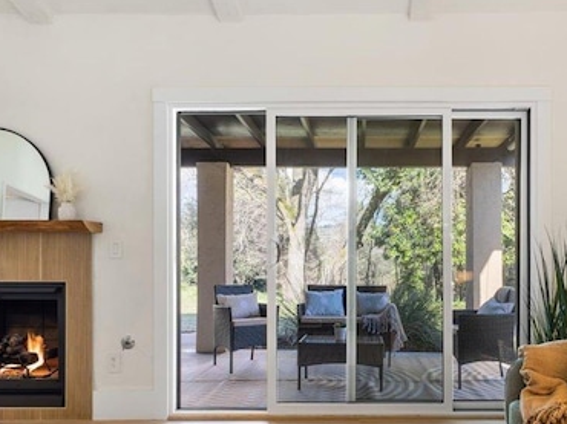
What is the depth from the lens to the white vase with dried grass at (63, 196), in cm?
298.8
